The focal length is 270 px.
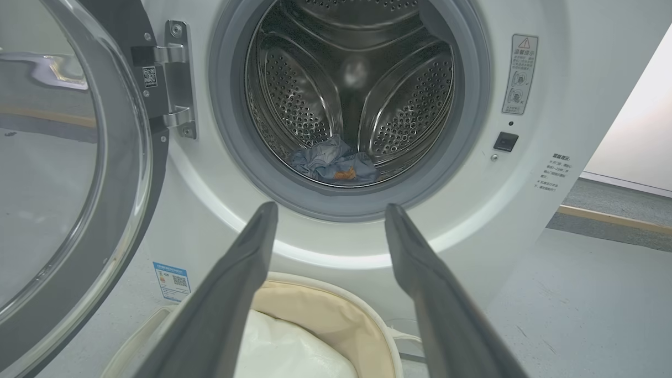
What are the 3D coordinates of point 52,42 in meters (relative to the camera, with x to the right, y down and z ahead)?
(-0.212, -0.110, 0.188)

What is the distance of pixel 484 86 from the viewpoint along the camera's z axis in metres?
0.29

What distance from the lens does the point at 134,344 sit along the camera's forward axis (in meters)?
0.38

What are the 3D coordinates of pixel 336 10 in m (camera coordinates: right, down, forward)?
(-0.001, -0.387, 0.575)

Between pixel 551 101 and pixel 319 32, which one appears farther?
pixel 319 32

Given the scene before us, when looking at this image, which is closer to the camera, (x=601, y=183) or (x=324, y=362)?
(x=324, y=362)

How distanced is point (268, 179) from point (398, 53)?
0.41 metres

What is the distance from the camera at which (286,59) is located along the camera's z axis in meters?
0.65

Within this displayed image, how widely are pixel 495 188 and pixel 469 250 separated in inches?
3.90

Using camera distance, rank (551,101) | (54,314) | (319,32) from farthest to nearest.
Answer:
(319,32) > (551,101) > (54,314)

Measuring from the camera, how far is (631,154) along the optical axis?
1240mm

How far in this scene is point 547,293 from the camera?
805 millimetres

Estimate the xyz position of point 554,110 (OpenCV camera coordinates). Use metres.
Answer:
(0.237, -0.086, 0.286)

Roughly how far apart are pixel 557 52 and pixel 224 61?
362 mm

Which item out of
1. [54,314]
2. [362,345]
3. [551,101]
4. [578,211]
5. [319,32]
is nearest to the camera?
[54,314]

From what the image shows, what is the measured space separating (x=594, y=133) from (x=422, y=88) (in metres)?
0.37

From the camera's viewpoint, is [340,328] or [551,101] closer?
[551,101]

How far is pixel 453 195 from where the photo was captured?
37.4 centimetres

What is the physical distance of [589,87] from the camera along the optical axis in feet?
0.87

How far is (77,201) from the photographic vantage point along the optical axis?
252mm

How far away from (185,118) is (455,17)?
0.34 metres

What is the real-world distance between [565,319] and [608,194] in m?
0.82

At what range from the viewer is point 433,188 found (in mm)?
370
